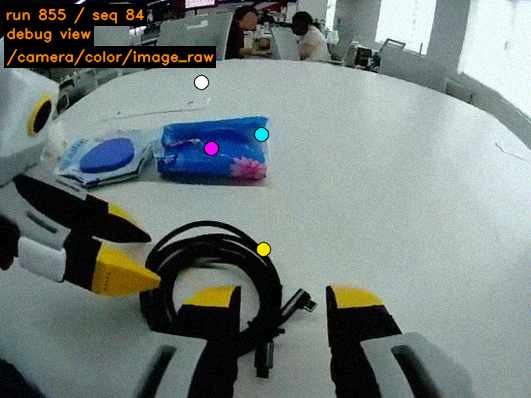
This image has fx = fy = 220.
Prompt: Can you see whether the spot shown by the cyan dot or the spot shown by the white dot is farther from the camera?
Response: It's the spot shown by the white dot.

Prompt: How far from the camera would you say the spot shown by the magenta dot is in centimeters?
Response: Close to 24.1 cm.

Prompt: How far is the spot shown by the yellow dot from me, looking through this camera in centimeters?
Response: About 17.5 cm.

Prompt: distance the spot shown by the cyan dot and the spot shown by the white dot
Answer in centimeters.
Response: Roughly 44.4 cm.

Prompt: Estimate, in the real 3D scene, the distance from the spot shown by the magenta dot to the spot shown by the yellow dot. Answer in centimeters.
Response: Just about 13.4 cm.

